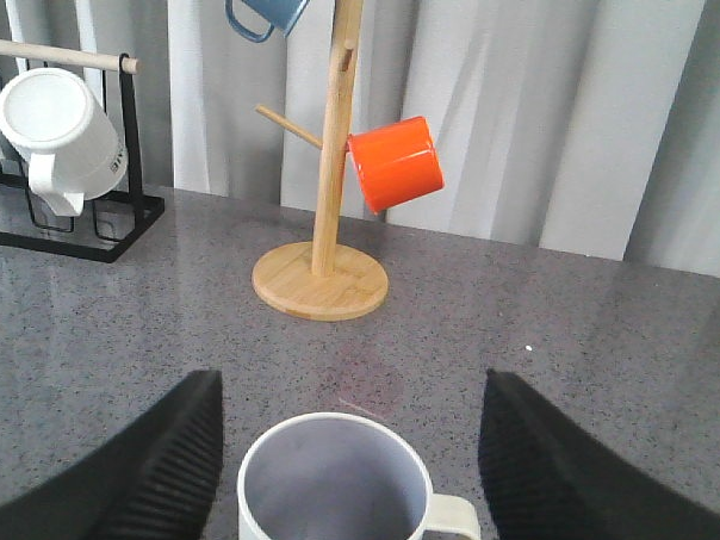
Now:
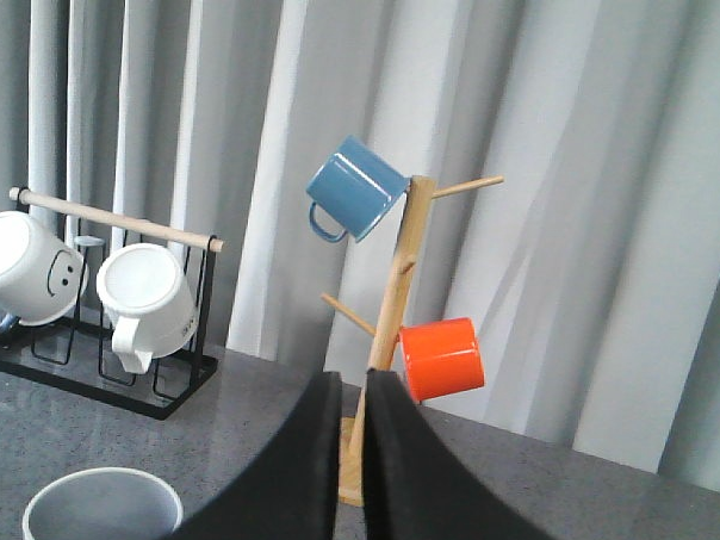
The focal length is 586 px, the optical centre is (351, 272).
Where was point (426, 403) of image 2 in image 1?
[388, 220]
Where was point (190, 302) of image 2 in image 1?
[112, 133]
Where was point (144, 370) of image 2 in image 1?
[78, 212]
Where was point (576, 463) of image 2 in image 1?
[542, 259]
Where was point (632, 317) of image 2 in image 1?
[599, 100]
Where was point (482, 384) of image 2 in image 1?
[441, 186]
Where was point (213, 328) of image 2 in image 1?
[157, 170]
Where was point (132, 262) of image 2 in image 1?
[33, 90]
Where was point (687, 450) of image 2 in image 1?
[653, 234]
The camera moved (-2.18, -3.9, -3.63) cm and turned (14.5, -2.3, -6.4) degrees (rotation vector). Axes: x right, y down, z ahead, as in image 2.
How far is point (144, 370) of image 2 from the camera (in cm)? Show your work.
In image 1: (78, 212)
Lens distortion: small
Corrected for the turn = (78, 212) rotated by (-14.5, 2.3, 6.4) degrees = (106, 332)
Disparity in x = 106 - 144 = -38 px
Pixels from centre = 106 - 351 = -245 px
Depth = (focal length × move right - pixels from centre × move ahead) / disparity = (586 × (-2.18) - (-245) × (-3.63)) / (-38) = (-1277.48 - 889.35) / (-38) = -2166.83 / (-38) = 57.0 cm
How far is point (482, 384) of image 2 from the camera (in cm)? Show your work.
In image 1: (441, 186)
Lens distortion: small
Corrected for the turn = (441, 186) rotated by (-14.5, 2.3, 6.4) degrees = (466, 347)
Disparity in y = 347 - 384 = -37 px
Pixels from centre = 347 - 272 = 75 px
Depth = (focal length × move down - pixels from centre × move ahead) / disparity = (586 × (-3.9) - 75 × (-3.63)) / (-37) = (-2285.4 - (-272.25)) / (-37) = -2013.15 / (-37) = 54.4 cm
